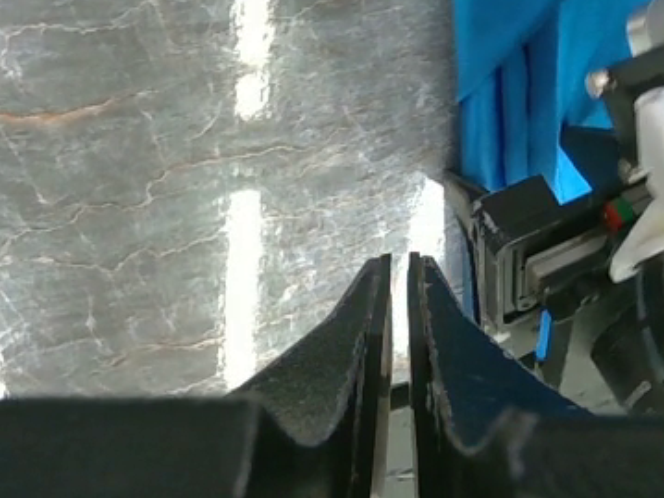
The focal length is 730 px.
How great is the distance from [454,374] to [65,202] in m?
0.191

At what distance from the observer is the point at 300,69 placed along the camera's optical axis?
9.53 inches

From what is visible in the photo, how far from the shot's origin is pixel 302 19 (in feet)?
0.753

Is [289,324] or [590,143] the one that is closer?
[590,143]

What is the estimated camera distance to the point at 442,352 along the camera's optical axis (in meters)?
0.095

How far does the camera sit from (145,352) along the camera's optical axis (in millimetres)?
309

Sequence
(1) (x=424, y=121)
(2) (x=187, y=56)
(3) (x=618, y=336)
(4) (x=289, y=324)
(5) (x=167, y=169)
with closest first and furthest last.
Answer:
(3) (x=618, y=336), (2) (x=187, y=56), (5) (x=167, y=169), (1) (x=424, y=121), (4) (x=289, y=324)

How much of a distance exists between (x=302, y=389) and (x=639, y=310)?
143mm

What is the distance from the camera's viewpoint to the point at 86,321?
0.285 m

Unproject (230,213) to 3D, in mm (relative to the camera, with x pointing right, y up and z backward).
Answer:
(-37, 13, -274)

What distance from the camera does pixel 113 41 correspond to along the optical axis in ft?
0.703

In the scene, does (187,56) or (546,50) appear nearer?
(187,56)

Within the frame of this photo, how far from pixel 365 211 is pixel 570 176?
9.3 cm

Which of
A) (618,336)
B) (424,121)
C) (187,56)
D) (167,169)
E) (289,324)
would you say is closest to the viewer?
(618,336)

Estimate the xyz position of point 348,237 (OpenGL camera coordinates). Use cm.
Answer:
(0.7, 0.5, -30.5)

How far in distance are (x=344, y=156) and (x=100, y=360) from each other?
5.00 inches

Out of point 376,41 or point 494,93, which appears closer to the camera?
point 376,41

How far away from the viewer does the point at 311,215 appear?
0.949 ft

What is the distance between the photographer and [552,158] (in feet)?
0.935

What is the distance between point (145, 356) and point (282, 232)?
78 mm

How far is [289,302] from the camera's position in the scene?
1.048 feet

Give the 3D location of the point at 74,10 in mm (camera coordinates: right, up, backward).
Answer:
(-72, 67, -204)

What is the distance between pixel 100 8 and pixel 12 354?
14.2cm
